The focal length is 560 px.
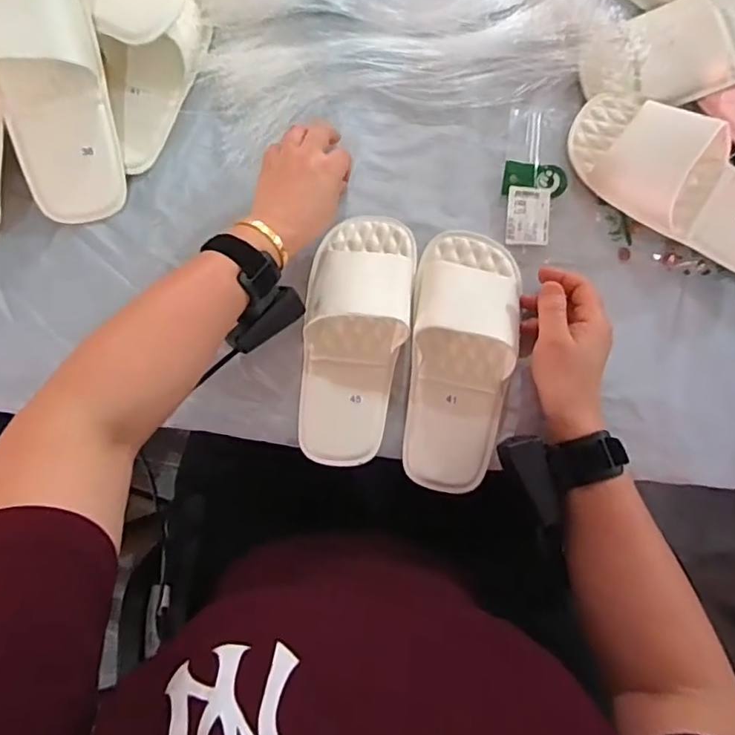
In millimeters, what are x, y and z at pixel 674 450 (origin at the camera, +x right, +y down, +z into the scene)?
(283, 73, 536)

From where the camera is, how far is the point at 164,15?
0.50 meters

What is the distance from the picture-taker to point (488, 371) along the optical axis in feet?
1.70

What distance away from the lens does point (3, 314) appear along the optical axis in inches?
21.25

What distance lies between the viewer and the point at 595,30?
0.55 m

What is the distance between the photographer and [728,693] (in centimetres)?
40.9

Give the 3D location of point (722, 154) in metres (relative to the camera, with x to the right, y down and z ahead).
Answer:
(0.333, -0.203, 0.522)

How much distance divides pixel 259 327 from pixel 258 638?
0.25 meters

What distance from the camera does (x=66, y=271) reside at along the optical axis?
53.9cm

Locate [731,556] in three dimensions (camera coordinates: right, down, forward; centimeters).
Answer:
(83.4, 42.5, 135.6)

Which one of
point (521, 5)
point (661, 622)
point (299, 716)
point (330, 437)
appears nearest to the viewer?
point (299, 716)

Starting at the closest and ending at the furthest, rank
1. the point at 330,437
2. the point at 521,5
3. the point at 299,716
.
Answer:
the point at 299,716, the point at 330,437, the point at 521,5

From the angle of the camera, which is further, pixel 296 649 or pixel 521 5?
pixel 521 5

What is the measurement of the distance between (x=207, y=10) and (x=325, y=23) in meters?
0.12

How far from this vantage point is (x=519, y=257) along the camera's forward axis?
54.0 cm

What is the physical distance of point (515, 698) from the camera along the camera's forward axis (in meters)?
0.31

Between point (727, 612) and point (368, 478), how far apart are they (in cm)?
109.6

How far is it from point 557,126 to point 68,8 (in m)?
0.47

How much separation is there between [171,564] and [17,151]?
0.43 metres

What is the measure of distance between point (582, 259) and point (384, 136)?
0.769 ft

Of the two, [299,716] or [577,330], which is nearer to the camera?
[299,716]

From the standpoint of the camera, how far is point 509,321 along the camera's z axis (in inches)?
19.42

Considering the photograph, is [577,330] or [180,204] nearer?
[577,330]
